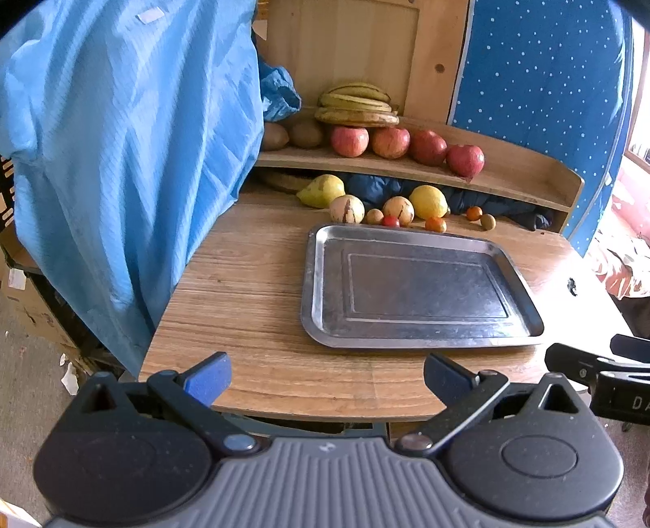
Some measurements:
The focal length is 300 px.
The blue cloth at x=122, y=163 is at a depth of 9.5 inches.
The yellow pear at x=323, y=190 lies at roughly 17.2 inches from the camera.
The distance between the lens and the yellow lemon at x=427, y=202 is 17.5 inches.
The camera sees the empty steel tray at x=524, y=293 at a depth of 13.7 inches.
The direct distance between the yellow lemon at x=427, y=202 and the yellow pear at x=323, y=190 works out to 6.5 inches.
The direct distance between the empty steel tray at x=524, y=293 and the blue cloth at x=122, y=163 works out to 20.2 inches.
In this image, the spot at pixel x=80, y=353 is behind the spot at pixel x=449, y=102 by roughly 5.3 inches.
